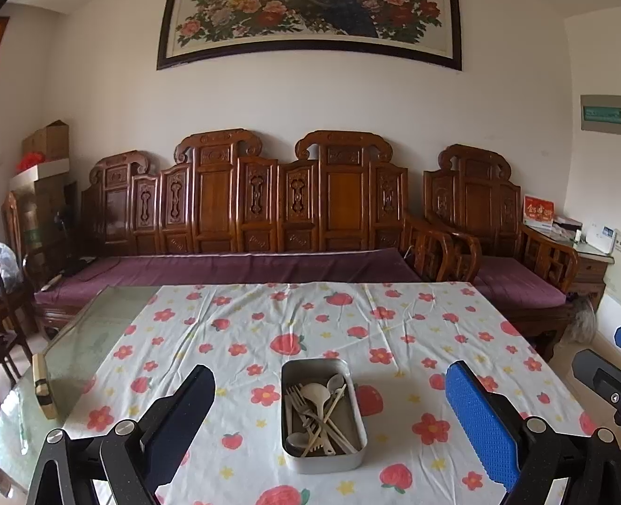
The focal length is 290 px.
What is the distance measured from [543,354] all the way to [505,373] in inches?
40.65

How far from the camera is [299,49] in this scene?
4.313 ft

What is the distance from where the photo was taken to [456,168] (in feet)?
4.848

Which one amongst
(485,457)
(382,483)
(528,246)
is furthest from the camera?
(528,246)

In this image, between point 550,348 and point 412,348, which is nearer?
point 412,348

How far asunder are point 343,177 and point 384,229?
35.5 cm

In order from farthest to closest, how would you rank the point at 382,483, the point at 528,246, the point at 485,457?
1. the point at 528,246
2. the point at 382,483
3. the point at 485,457

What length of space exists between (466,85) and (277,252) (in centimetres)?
151.3

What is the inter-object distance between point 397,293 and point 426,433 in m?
0.509

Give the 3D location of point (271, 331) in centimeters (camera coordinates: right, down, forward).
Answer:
(-9.6, 18.9, 67.5)

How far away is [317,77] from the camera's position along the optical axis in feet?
4.547

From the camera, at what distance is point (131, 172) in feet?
4.873

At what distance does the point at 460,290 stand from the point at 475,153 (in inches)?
40.82

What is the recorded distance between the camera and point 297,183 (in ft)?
4.930

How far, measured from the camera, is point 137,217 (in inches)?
59.97

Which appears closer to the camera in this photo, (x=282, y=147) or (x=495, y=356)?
(x=495, y=356)

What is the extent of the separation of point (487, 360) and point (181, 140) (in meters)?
1.758

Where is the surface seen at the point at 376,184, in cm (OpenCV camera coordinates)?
(34.7, -36.8, 149.3)

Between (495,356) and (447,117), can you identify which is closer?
(495,356)

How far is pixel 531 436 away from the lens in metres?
0.051

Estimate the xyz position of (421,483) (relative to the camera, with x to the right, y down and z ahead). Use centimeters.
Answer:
(15.6, 32.9, 29.3)

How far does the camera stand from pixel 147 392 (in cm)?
46.2

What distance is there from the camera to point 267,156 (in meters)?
1.526
